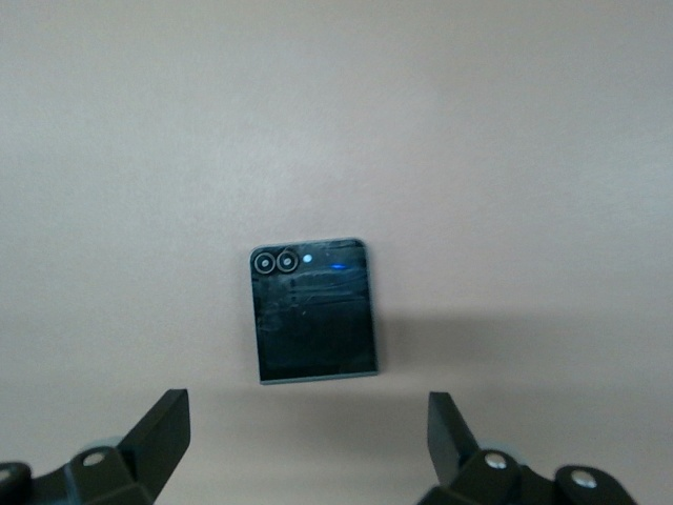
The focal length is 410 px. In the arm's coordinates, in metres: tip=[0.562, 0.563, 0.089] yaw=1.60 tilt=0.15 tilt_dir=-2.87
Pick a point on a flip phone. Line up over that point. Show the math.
Flip phone: at (314, 310)
Where the gripper would land: (324, 358)
Gap right in the image ~ -0.006 m
Gap up in the image ~ 0.028 m
Image right, in the arm's axes = (cos(yaw), sin(yaw)) = (cos(1.60), sin(1.60)) = (-0.029, 1.000)
Image up, in the arm's axes = (-sin(yaw), cos(yaw)) = (-1.000, -0.029)
Move = gap right * image right + gap up * image up = -0.006 * (-0.029, 1.000) + 0.028 * (-1.000, -0.029) = (-0.028, -0.007) m
New position = tip + move = (0.562, 0.563) + (-0.028, -0.007) = (0.534, 0.556) m
Length of the move = sqrt((-0.028)**2 + (-0.007)**2) = 0.029 m
Lined up before moving (within 0.02 m)? 0.029 >= 0.02, so no
